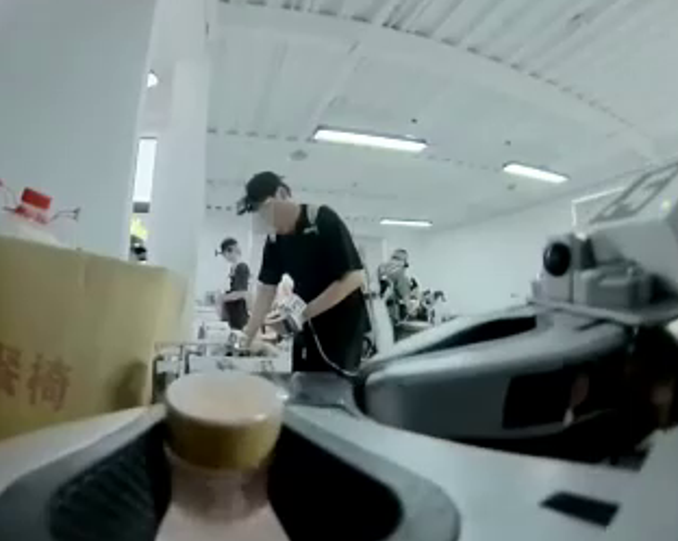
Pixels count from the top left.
Taking 0.3 ft as the threshold, is the spot at (472, 333) beyond it from the camera? yes
Could you estimate how far the spot at (361, 38) is from the camera, in feet? 6.4 ft
Find the depth of the box at (40, 355). (in feet) 1.2 ft
0.7 ft — is the spot at (61, 411) closer than that to the camera? no
what depth is the spot at (203, 107) at
(in feet) 6.0 ft
How far does the spot at (472, 333) sit from the box at (40, 355), in feet? 1.9 ft
What's the distance between the spot at (379, 53) and the spot at (61, 411), in feet? 8.2 ft
